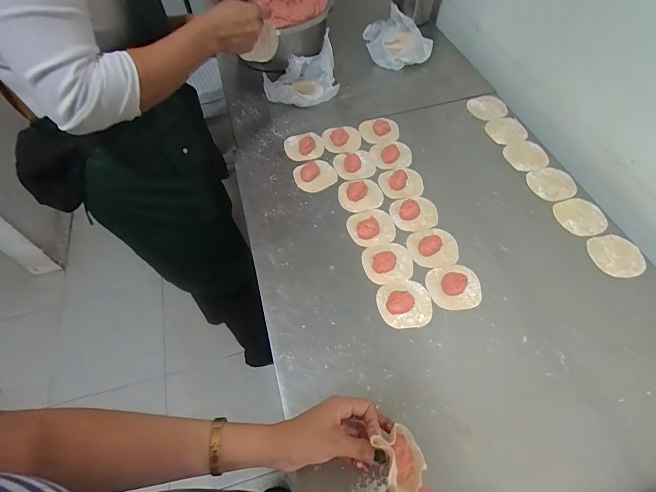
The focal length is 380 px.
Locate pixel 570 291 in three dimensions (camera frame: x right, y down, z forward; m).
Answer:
(0.362, 0.068, 0.561)

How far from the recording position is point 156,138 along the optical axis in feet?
2.076

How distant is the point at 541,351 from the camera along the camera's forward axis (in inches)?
20.44

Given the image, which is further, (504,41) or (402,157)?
(504,41)

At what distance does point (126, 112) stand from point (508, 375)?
25.28 inches

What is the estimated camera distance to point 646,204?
0.603 m

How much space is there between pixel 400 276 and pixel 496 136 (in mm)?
382

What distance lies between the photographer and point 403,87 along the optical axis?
0.960 meters

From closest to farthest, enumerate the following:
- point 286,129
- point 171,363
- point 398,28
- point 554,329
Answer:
1. point 554,329
2. point 286,129
3. point 398,28
4. point 171,363

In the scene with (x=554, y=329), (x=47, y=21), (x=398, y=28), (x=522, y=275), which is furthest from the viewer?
(x=398, y=28)

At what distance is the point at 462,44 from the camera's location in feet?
2.925

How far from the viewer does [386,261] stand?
0.587 metres

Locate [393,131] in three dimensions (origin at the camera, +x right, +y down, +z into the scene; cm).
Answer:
(13.4, -23.5, 76.8)

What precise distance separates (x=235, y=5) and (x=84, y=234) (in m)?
1.346

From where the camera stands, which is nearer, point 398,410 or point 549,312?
point 398,410

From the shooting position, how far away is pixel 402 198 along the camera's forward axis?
68.1 cm

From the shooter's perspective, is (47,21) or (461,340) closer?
(47,21)

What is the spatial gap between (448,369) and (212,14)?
61.7 cm

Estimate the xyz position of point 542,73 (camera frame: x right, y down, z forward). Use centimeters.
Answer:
(45.2, -36.4, 79.2)

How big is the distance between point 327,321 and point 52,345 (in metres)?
1.380

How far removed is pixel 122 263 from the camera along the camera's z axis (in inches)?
61.15

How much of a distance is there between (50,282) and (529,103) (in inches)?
72.33

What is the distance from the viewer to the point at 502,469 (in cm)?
45.9
